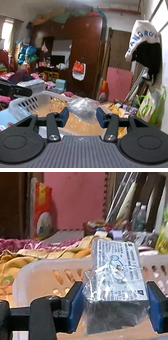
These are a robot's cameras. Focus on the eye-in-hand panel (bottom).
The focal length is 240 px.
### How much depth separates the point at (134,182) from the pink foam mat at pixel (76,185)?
2.9 feet

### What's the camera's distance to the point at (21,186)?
7.3 feet

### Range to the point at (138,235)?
4.7 feet

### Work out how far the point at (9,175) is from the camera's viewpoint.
6.9 feet

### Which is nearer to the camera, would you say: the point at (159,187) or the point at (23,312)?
The point at (23,312)

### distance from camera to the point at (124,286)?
0.5 feet

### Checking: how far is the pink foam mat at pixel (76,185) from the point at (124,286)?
8.6 feet

